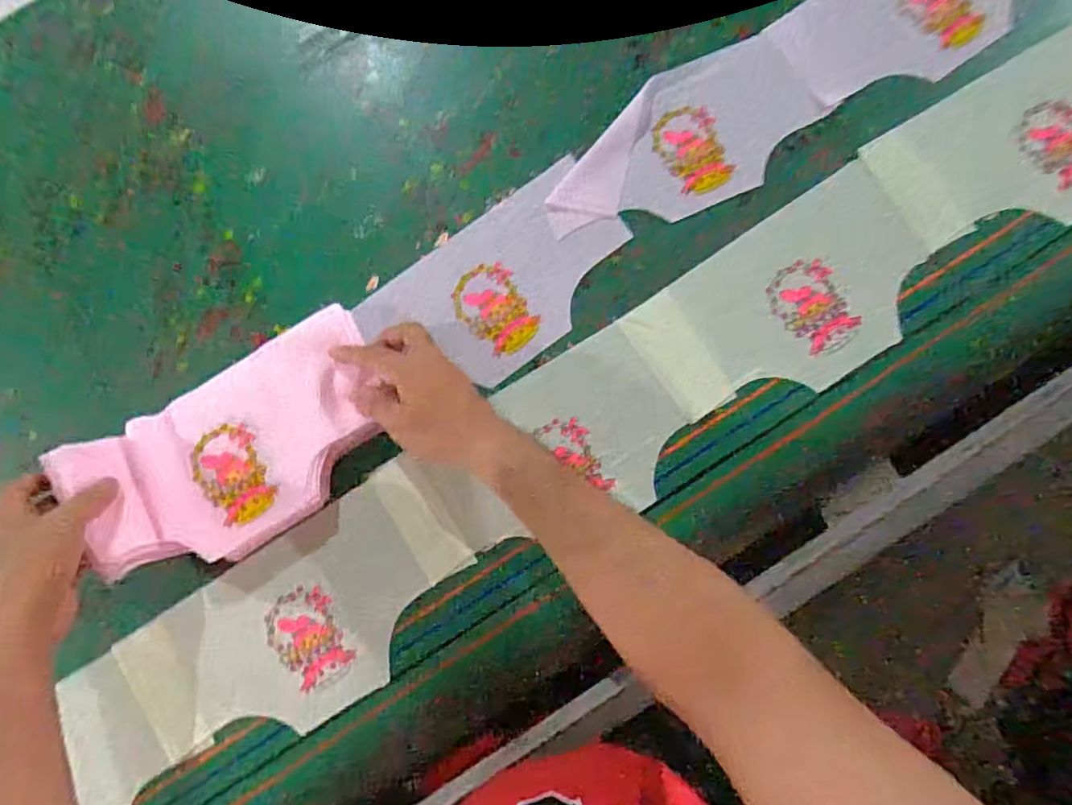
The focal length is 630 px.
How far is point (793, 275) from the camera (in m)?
0.542
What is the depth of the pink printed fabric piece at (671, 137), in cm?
57.3
